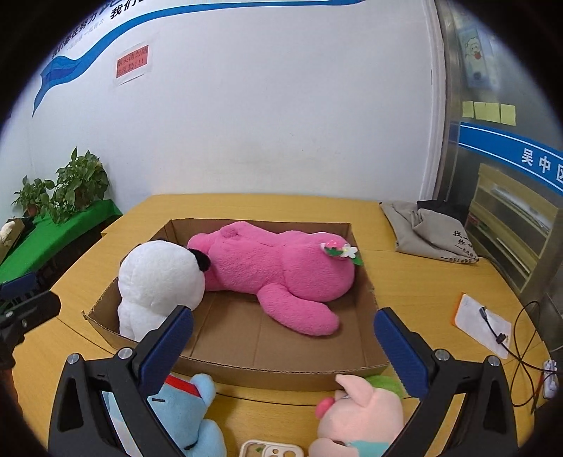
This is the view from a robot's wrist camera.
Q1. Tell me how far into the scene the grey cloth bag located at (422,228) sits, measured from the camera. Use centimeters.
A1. 54.0 centimeters

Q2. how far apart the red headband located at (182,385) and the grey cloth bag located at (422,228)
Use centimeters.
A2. 66.0 centimeters

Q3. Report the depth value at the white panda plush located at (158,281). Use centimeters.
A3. 27.5 centimeters

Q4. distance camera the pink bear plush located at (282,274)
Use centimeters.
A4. 36.8 centimeters

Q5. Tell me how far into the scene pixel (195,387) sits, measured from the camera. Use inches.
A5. 7.8 inches

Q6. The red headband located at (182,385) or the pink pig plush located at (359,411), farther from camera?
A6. the red headband

